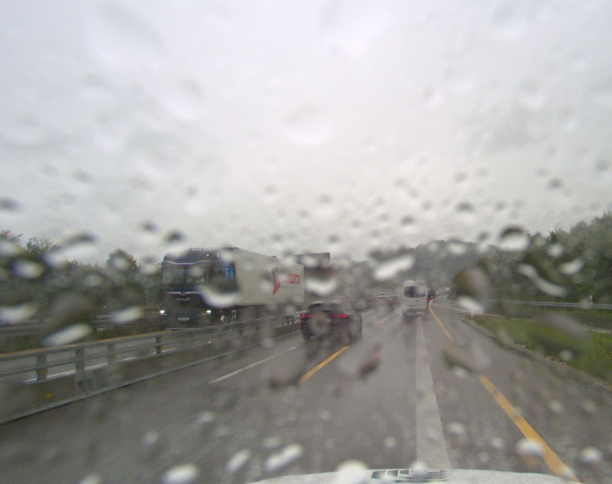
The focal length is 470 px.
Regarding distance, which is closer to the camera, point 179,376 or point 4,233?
point 179,376

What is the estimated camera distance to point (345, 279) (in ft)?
51.2

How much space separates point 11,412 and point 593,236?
152 ft

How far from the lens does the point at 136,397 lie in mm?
8817

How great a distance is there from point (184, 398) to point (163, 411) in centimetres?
150

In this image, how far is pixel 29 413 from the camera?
23.3ft

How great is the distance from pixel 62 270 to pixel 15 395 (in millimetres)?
54851

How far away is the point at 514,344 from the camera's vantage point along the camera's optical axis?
522 inches

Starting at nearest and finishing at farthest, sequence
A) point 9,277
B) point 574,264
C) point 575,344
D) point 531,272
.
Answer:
point 575,344
point 574,264
point 531,272
point 9,277

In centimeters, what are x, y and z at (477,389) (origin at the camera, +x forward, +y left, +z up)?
(672, -269, -227)

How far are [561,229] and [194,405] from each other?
5148cm

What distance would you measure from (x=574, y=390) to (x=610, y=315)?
2449cm

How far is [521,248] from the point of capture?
56884mm

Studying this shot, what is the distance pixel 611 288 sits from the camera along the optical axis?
31.0 meters

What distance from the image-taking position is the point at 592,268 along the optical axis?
3351 centimetres

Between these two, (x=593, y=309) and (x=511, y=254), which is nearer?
(x=593, y=309)

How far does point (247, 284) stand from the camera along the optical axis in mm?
25561

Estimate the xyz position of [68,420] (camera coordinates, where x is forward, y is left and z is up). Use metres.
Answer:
(7.94, 3.57, -2.80)

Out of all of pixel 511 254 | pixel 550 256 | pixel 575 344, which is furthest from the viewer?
pixel 511 254

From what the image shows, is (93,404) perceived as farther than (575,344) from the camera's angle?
No

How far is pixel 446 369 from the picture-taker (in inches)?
350

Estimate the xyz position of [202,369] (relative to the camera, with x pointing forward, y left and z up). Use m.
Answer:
(11.44, 2.30, -3.00)

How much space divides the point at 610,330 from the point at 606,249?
2310 centimetres
